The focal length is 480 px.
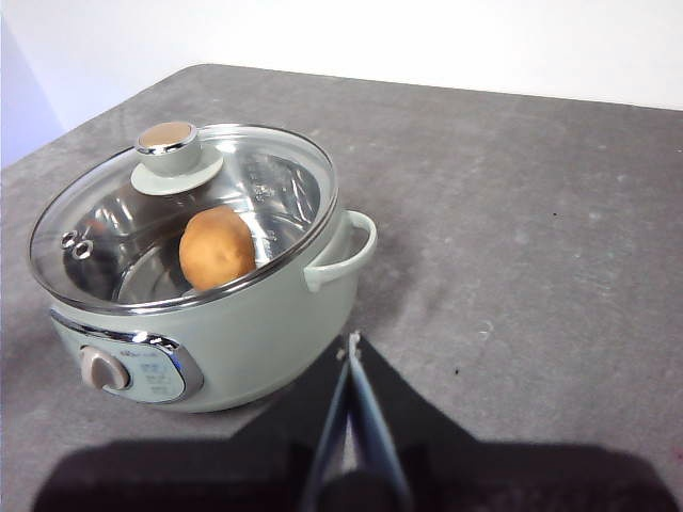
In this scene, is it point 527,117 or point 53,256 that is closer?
point 53,256

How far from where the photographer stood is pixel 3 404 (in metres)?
0.43

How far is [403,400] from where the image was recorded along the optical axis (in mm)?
93

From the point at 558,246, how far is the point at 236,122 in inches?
21.56

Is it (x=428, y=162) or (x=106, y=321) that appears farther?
(x=428, y=162)

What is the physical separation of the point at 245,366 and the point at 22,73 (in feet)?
4.63

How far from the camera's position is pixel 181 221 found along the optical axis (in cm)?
45.9

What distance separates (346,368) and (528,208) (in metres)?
0.48

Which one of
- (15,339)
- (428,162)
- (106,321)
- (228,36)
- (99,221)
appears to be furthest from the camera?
(228,36)

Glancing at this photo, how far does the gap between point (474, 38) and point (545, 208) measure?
0.35 metres

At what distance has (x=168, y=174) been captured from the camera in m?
0.35

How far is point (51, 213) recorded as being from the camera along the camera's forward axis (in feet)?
1.27

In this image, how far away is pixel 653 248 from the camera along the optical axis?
475 millimetres

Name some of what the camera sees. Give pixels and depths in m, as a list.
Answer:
- pot [229,332]: 0.325 m
- lid [183,213]: 0.458 m
- orange-brown potato [216,245]: 0.394 m

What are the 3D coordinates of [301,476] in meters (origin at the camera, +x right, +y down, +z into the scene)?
(-0.007, 0.031, 0.068)

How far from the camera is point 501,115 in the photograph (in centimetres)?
71.0

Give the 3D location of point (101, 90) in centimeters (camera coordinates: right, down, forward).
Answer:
(-65.1, -43.2, 126.8)

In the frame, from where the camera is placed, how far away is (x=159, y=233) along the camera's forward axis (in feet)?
1.49
